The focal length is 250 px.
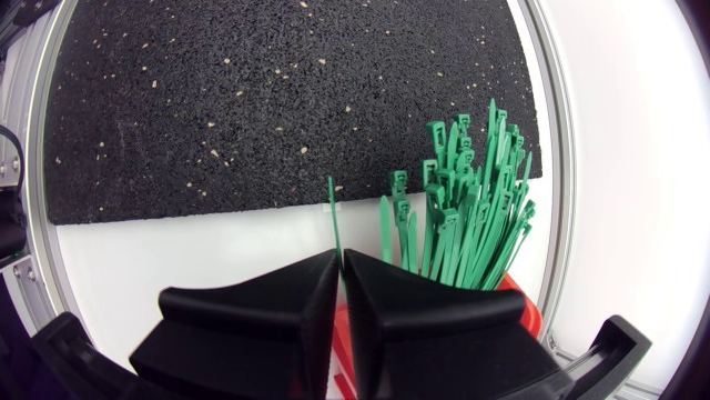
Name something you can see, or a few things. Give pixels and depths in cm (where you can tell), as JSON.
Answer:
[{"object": "single green cable tie", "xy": [333, 210]}, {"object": "red box", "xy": [531, 319], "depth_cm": 13.3}]

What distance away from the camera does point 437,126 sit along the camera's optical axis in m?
0.110

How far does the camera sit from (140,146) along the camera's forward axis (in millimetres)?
138

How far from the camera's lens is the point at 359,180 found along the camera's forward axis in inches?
7.59

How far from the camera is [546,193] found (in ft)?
1.039

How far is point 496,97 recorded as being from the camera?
0.800 feet

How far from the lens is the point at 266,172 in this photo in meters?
0.170

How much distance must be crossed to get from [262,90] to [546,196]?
427mm

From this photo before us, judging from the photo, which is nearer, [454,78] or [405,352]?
[405,352]

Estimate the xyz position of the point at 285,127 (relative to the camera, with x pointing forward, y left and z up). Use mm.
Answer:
(173, 42, 43)

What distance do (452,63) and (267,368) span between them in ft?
0.895

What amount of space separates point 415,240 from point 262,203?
10.5 cm

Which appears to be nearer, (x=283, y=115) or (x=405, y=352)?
(x=405, y=352)

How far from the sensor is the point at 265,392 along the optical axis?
0.086 ft

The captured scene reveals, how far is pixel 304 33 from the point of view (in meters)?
0.172

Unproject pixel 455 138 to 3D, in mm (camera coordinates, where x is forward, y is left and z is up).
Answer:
(117, -56, 25)

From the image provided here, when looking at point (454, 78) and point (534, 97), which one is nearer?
point (454, 78)

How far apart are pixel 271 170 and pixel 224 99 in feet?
0.205
